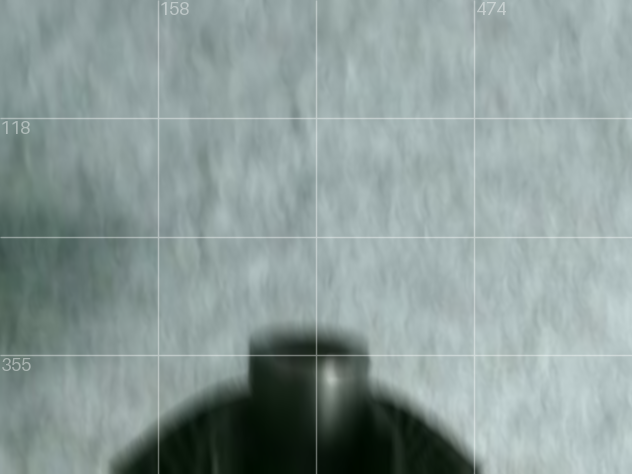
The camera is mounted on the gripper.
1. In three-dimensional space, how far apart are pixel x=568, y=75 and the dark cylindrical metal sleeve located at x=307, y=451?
As the crow flies, pixel x=568, y=75 to the dark cylindrical metal sleeve located at x=307, y=451 is 14.8cm.
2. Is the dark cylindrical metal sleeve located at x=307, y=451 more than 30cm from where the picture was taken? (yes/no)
No
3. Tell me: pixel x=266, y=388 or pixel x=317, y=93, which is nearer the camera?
Of pixel x=266, y=388 and pixel x=317, y=93, nearest the camera position is pixel x=266, y=388.
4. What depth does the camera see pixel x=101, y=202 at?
The z-distance from the camera to pixel x=101, y=202 is 19.0cm.
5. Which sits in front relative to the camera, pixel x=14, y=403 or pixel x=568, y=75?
Comparing how far pixel x=14, y=403 and pixel x=568, y=75 are from the camera, the nearer is pixel x=14, y=403.
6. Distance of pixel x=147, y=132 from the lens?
Pixel x=147, y=132 has a depth from the camera of 19.3cm.
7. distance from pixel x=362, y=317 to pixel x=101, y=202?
The estimated distance from pixel x=101, y=202 to pixel x=362, y=317 is 7.4cm.
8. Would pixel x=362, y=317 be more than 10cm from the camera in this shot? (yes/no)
Yes
